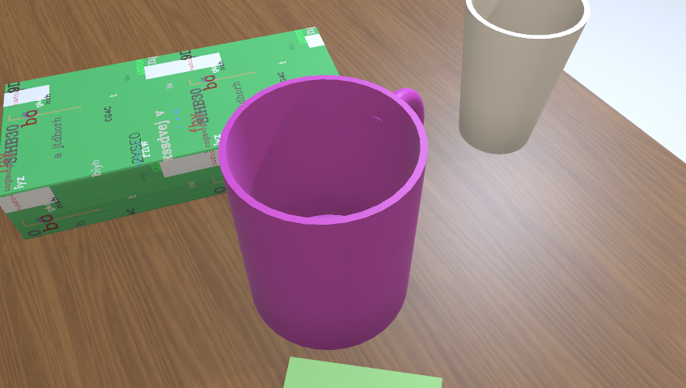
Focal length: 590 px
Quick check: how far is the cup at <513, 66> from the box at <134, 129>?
8.3 in
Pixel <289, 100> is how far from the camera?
10.5 in
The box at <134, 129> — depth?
13.1 in
